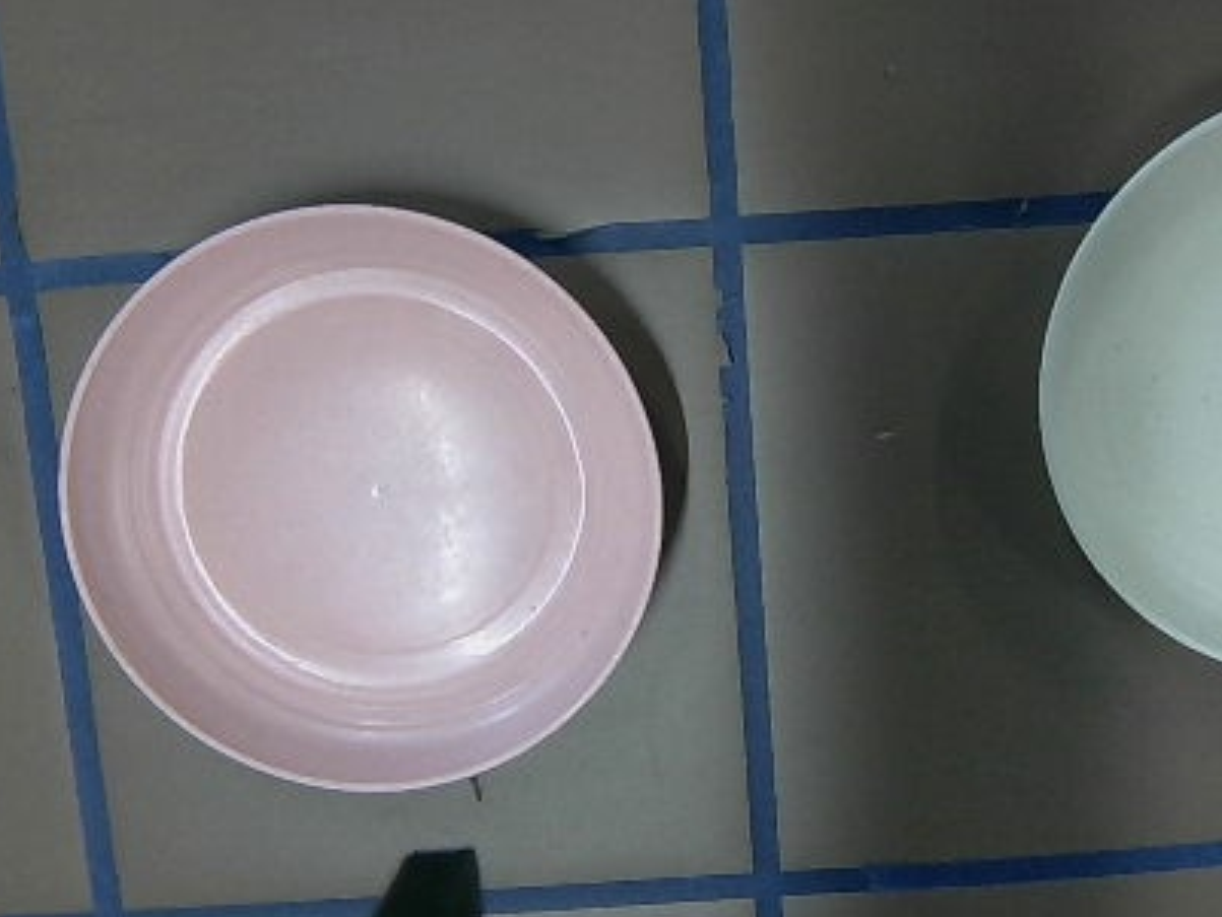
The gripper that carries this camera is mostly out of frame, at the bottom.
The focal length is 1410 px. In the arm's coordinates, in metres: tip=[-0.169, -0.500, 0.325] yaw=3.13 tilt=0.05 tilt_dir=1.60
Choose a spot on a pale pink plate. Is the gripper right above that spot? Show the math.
Pale pink plate: pixel (364, 507)
Going straight down, the gripper lands at: (828, 383)
Gap right in the image ≈ -0.165 m
Gap up in the image ≈ -0.044 m
Image right, in the arm's axes = (cos(yaw), sin(yaw)) = (cos(3.13), sin(3.13)) = (-1.000, 0.012)
Image up, in the arm's axes = (-sin(yaw), cos(yaw)) = (-0.012, -1.000)
Move = gap right * image right + gap up * image up = -0.165 * (-1.000, 0.012) + (-0.044) * (-0.012, -1.000) = (0.166, 0.042) m
New position = tip + move = (-0.169, -0.500) + (0.166, 0.042) = (-0.003, -0.458) m
Distance to move = sqrt(0.166^2 + 0.042^2) = 0.171 m
Lined up (within 0.02 m)? 0.171 >= 0.02, so no
